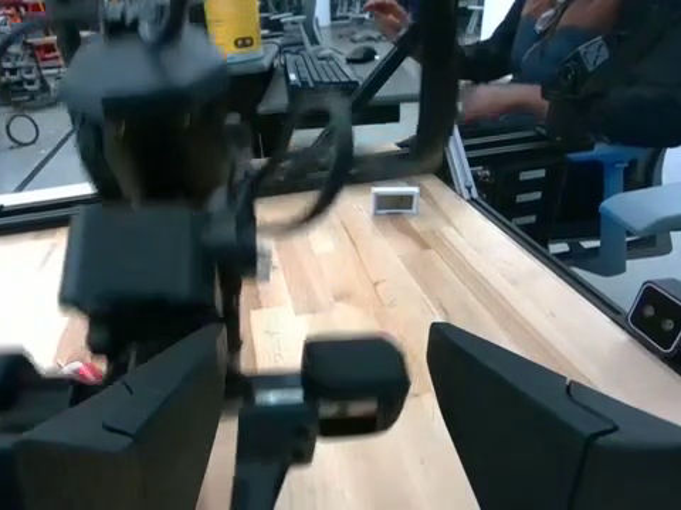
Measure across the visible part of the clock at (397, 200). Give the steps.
Actual size ≈ 5.9 cm
Edges: (372, 200), (417, 200)
Apparent size = 417 - 372 = 45 px
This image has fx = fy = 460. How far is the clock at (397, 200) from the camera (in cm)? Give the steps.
Distance from the camera = focal length · actual size / apparent size = 460 · 5.9 / 45 = 60.3 cm
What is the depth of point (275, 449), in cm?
15.8
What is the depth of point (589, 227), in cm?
113.2
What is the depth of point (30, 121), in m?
4.762
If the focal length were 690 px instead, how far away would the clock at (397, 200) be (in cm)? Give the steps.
Distance from the camera = focal length · actual size / apparent size = 690 · 5.9 / 45 = 90.5 cm
